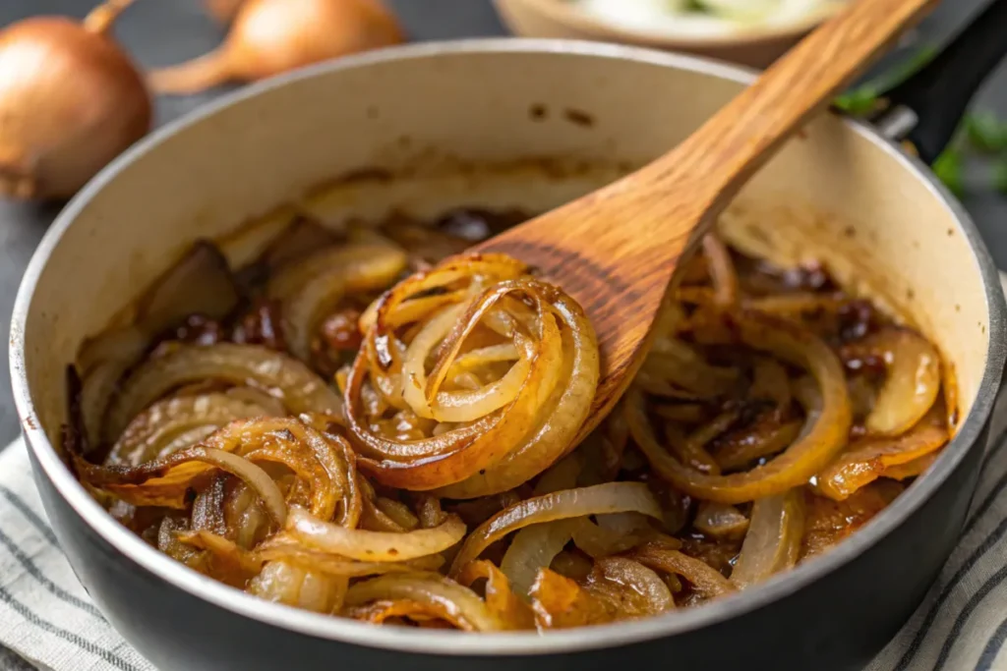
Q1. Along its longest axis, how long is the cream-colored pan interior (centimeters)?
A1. around 21.9 cm

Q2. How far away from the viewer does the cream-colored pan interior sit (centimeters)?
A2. around 44.7 cm

